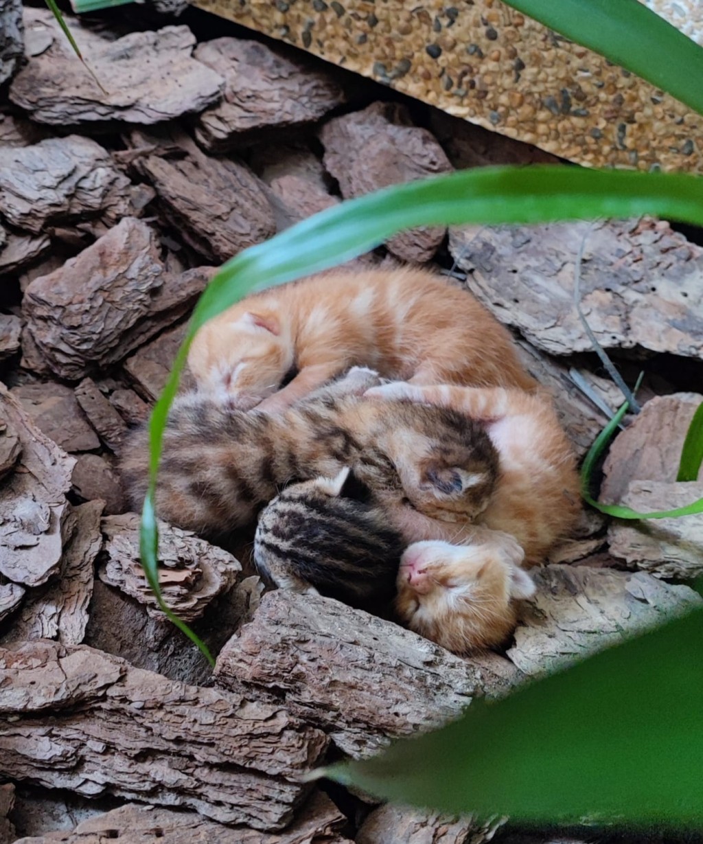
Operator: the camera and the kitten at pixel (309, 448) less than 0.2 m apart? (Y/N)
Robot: N
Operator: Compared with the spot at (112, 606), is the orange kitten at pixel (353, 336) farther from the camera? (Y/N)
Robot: Y
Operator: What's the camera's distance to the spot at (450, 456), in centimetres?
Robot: 40.8
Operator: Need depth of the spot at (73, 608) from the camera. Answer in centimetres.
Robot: 36.0
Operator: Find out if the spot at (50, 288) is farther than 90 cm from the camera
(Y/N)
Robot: N
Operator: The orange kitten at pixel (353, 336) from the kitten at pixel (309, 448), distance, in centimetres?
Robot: 9.7
